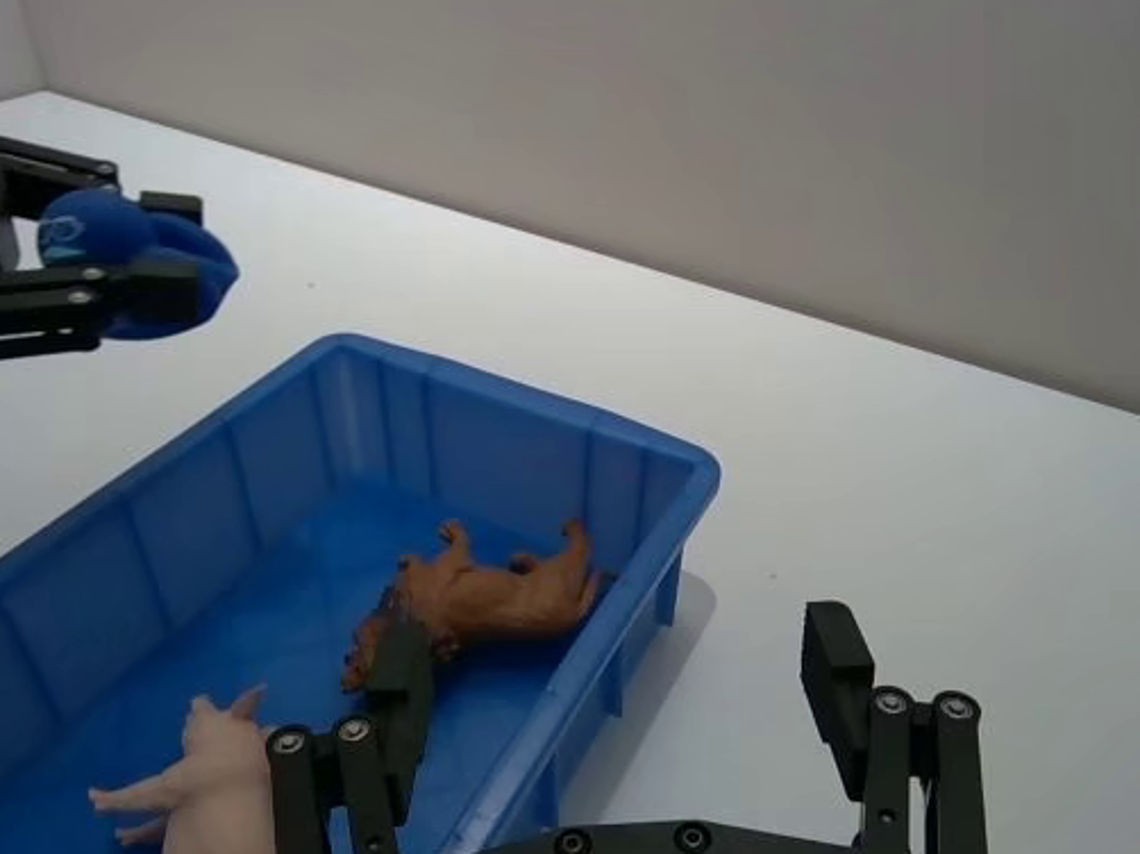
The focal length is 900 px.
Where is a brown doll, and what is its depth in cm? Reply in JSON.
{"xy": [466, 603], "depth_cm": 31.1}
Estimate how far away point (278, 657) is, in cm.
32.6
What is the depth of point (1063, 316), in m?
0.48
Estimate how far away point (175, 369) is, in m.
0.48
